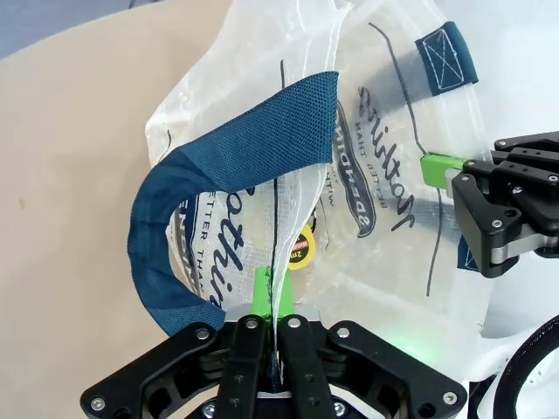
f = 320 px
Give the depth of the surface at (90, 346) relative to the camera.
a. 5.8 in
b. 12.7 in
b. 12.7 in
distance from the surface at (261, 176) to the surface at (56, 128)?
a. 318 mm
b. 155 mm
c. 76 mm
a. 318 mm
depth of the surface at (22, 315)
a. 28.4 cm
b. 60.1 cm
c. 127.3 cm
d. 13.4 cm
a. 28.4 cm
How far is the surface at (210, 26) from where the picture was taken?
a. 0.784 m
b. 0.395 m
b. 0.395 m
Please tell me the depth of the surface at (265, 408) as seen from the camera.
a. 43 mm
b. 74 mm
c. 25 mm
b. 74 mm
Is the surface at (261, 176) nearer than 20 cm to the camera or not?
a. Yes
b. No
a. Yes
